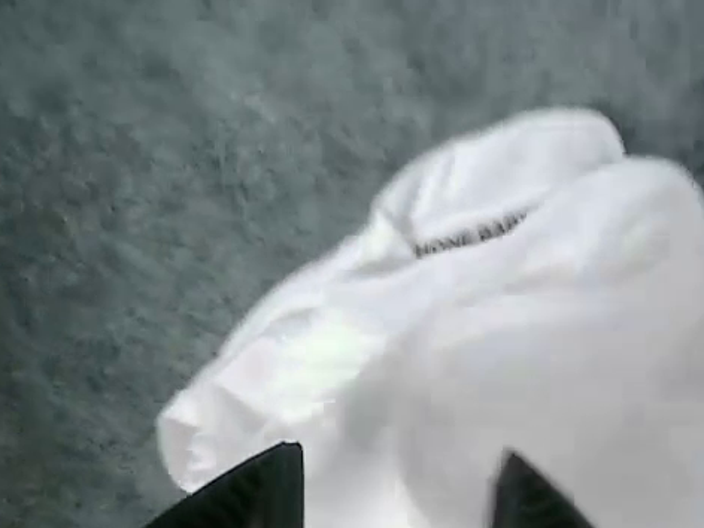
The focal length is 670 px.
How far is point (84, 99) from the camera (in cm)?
14.1
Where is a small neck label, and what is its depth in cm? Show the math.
Location: (506, 224)
Edge pixels: (415, 254), (524, 219)
Size in the image = sqrt((524 - 415)^2 + (254 - 219)^2) = 114 px
Physical size ≈ 2.4 cm
Depth = focal length * physical size / size in the image = 670 * 2.4 / 114 = 14.1 cm
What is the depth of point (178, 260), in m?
0.157
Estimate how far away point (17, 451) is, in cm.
18.1
